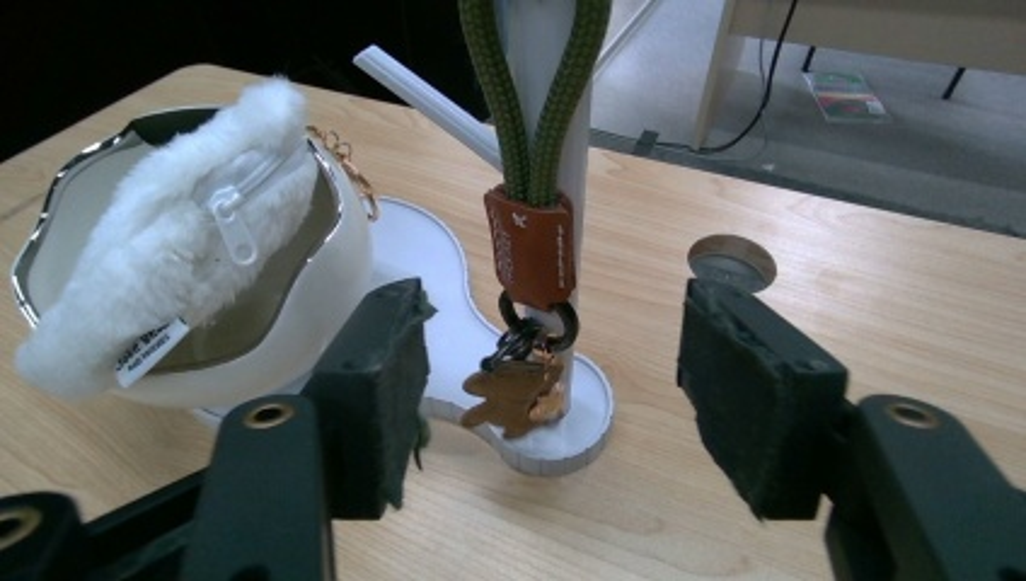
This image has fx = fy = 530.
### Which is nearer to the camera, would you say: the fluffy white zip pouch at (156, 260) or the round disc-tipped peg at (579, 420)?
fluffy white zip pouch

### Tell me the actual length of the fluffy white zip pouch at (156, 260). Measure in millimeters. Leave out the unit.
116

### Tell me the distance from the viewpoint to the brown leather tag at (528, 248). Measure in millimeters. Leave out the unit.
139

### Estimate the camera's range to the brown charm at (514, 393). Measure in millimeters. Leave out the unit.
192

